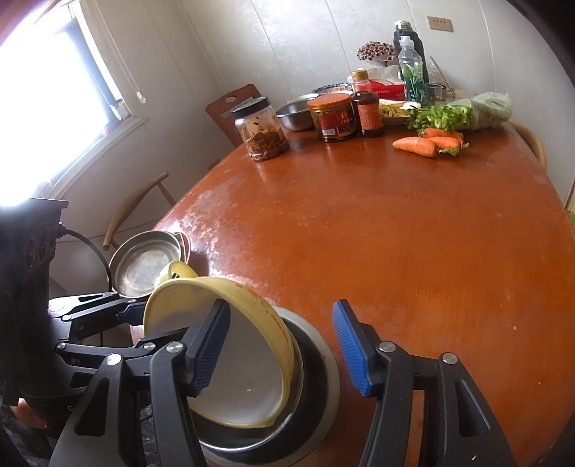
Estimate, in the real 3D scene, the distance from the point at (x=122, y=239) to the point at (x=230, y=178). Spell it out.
Eighty-one centimetres
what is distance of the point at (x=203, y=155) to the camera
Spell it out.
One hundred twenty-eight centimetres
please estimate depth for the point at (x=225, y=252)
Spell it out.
Thirty-two centimetres
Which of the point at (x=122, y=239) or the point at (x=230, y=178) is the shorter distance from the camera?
The point at (x=230, y=178)
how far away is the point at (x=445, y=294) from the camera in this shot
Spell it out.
Seventeen centimetres
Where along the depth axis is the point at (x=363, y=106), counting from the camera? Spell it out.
Thirty-seven centimetres
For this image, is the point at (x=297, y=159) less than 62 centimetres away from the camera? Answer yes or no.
Yes
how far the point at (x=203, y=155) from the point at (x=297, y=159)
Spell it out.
One hundred seven centimetres
